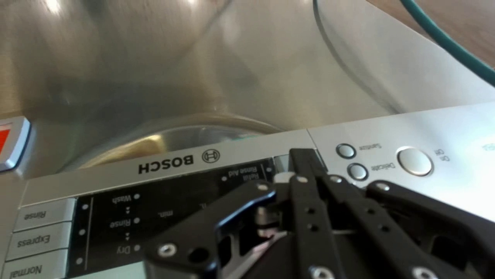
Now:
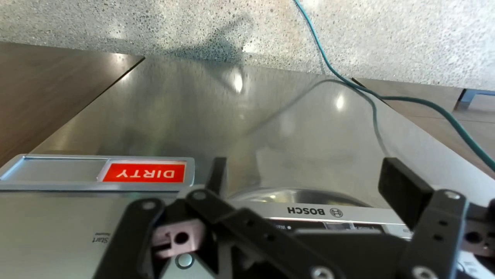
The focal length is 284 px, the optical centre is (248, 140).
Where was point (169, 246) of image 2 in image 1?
on the gripper
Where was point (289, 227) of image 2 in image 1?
[137, 195]
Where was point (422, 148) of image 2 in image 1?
[363, 28]
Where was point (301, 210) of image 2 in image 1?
[159, 164]
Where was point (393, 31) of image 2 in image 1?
out of view
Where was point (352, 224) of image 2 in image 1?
[230, 169]
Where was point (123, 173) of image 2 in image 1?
out of view
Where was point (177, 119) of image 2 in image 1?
[34, 57]
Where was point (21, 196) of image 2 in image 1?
out of view
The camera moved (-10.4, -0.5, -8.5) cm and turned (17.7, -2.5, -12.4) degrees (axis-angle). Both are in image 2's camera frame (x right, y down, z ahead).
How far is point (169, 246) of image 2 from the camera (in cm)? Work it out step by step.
Match in image 1: it moves with the camera, so can't triangulate
Depth: about 11.3 cm
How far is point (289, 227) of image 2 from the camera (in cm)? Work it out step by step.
Match in image 1: (137, 195)
Lens distortion: small
With the camera's turn undone = (137, 195) rotated by (-17.7, 2.5, 12.4) degrees = (121, 265)
Disparity in x = 121 - 289 = -168 px
Pixels from centre = 121 - 248 = -127 px
Depth = (focal length * move right - pixels from centre * move ahead) / disparity = (284 * (-10.4) - (-127) * (-8.5)) / (-168) = (-2953.6 - 1079.5) / (-168) = -4033.1 / (-168) = 24.0 cm
